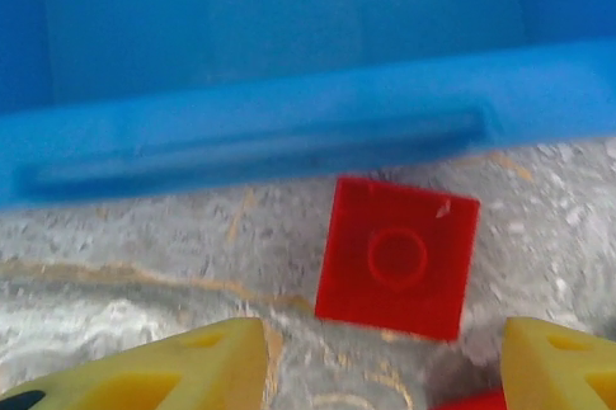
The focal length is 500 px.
[request] Would you mind estimating how wide the red brick is?
[reply] 3.1 cm, roughly.
[request] I'm trying to figure out if the tray or the red brick is closer to the camera. Which?
[reply] It looks like the tray is nearer.
